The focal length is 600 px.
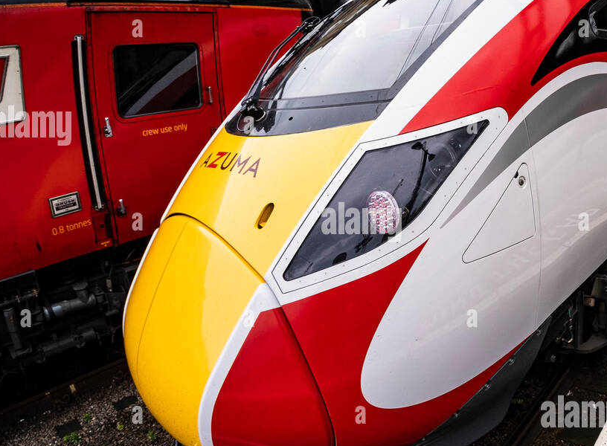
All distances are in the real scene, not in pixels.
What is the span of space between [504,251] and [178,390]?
1474 mm

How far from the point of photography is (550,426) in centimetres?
375

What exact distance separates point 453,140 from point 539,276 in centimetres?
81

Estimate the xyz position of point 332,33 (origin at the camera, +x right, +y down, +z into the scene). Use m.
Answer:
(0.18, -1.08, 3.53)

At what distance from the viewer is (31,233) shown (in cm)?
500

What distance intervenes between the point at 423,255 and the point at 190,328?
981 millimetres

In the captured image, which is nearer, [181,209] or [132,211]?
[181,209]

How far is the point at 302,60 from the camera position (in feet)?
11.5

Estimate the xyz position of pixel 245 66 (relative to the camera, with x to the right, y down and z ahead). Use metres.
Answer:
(-0.57, -1.59, 6.35)

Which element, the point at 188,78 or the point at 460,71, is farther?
the point at 188,78

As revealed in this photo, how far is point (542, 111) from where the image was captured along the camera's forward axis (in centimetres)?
273

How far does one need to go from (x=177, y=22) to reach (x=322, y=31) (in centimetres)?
240

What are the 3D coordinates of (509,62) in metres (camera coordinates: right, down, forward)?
(0.92, -0.72, 2.67)

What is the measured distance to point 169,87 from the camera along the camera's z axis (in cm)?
577

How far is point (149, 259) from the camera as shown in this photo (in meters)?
3.04

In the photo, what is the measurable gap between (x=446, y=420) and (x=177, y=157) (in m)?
4.02

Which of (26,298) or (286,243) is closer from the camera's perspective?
(286,243)

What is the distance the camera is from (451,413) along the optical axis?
261cm

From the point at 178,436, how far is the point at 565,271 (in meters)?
2.02

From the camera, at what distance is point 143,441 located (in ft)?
14.0

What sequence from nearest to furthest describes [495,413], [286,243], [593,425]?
[286,243] → [495,413] → [593,425]

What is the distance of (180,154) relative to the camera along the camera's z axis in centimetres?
589

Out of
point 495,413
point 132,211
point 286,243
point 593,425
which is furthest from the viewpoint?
point 132,211
